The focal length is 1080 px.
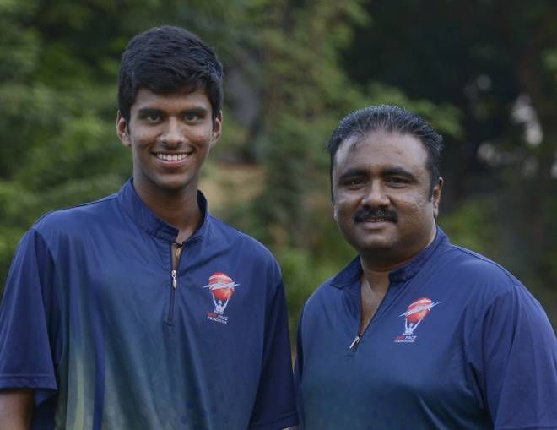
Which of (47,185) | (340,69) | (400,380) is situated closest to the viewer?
(400,380)

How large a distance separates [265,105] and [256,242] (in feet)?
36.8

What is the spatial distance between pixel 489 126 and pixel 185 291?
66.9 ft

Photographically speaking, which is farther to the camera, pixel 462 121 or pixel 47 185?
pixel 462 121

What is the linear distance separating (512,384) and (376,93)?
41.1 ft

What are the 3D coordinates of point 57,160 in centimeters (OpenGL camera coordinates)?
(-220, 54, -1073)

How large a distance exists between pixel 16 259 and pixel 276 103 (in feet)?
38.6

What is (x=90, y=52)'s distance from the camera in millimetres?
12586

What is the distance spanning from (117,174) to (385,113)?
24.4 ft

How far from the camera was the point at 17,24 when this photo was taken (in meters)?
11.3

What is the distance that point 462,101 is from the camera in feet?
76.3

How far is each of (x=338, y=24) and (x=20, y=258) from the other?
1273 centimetres

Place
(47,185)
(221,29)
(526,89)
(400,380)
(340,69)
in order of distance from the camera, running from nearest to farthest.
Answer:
(400,380)
(47,185)
(221,29)
(340,69)
(526,89)

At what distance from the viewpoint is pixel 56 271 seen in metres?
3.63

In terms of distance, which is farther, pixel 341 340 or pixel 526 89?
pixel 526 89

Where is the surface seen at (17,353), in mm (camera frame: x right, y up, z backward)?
(-864, -458, -3557)

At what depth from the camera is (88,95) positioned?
1155 centimetres

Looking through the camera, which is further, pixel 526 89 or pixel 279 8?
pixel 526 89

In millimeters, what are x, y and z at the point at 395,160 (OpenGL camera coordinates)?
(412, 193, -3787)

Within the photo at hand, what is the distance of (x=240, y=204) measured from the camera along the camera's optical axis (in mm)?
13734

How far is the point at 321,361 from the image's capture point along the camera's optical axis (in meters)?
3.91

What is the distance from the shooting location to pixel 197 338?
149 inches

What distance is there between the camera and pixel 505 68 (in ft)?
74.8
